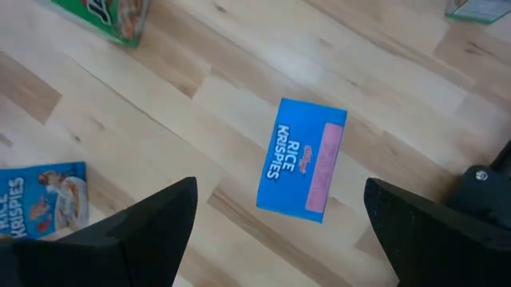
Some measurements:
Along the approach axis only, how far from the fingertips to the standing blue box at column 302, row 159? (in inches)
Roughly 1.8 in ahead of the tips.
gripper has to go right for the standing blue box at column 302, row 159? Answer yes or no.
Yes.
